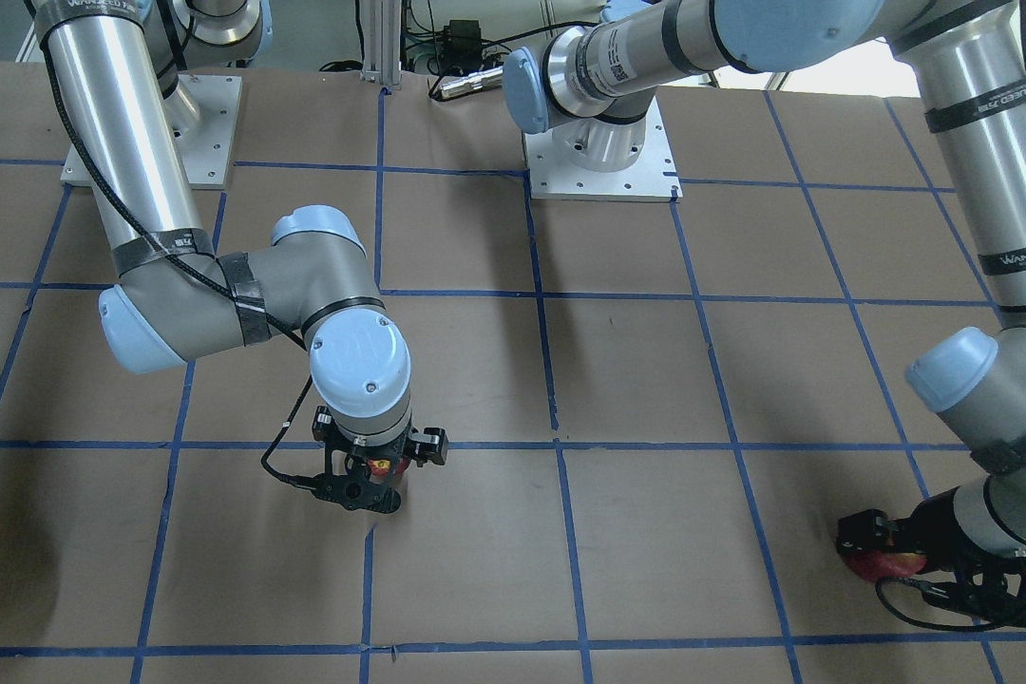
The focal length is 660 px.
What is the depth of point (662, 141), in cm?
114.5
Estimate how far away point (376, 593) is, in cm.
76.4
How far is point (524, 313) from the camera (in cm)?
96.5
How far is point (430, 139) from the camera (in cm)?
113.7
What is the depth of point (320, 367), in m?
0.50
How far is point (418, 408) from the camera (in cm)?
88.3
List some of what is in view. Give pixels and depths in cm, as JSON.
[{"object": "aluminium frame post", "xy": [382, 23], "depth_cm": 109.4}, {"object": "black power adapter", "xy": [460, 43], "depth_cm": 222.7}]
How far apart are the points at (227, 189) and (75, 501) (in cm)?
51.5
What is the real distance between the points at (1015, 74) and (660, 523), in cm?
56.4
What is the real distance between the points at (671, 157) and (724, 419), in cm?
48.2
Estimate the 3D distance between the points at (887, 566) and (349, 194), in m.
0.87
